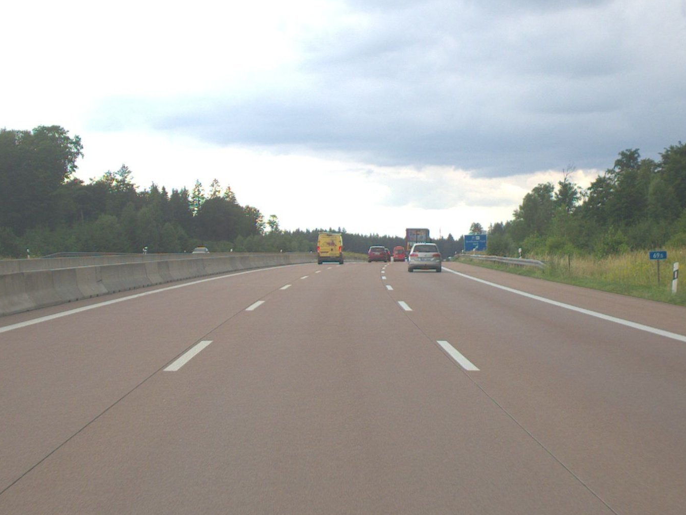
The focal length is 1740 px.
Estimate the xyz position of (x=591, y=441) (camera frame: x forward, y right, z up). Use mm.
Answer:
(13243, 1889, -1390)

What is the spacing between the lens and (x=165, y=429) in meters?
13.8

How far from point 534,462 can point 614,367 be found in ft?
29.9

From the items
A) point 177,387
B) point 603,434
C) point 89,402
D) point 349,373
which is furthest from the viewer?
point 349,373

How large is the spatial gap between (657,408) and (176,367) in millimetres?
6279

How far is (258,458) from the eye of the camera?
12.0 metres

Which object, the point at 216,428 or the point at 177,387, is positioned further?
the point at 177,387

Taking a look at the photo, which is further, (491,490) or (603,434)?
(603,434)

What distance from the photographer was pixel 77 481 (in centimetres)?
1088

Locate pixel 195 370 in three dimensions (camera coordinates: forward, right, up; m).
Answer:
(19.99, -1.70, -1.29)

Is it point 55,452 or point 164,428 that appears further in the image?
point 164,428

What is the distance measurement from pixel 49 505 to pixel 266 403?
6401 mm

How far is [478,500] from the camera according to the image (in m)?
10.2

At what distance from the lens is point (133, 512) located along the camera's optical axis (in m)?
9.63

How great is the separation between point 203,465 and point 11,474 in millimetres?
1306

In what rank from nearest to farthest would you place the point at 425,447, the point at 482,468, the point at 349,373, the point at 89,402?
the point at 482,468
the point at 425,447
the point at 89,402
the point at 349,373

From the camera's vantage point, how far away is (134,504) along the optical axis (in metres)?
9.98

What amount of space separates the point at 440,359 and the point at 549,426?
25.9ft

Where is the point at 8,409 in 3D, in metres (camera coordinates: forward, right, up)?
(15.33, -2.95, -1.33)

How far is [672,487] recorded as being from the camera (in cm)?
1082

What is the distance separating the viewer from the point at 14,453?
478 inches

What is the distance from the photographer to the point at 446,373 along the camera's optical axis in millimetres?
19644

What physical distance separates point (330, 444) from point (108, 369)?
295 inches
